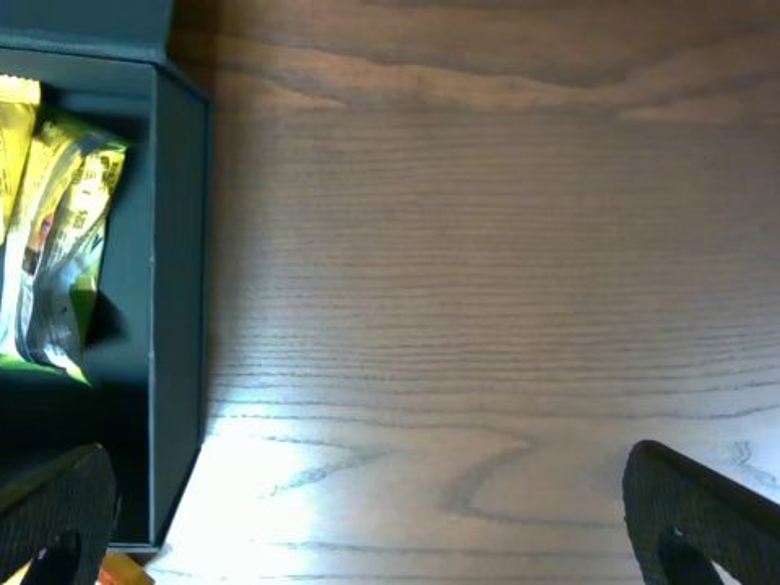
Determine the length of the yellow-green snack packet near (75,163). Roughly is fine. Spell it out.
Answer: eleven centimetres
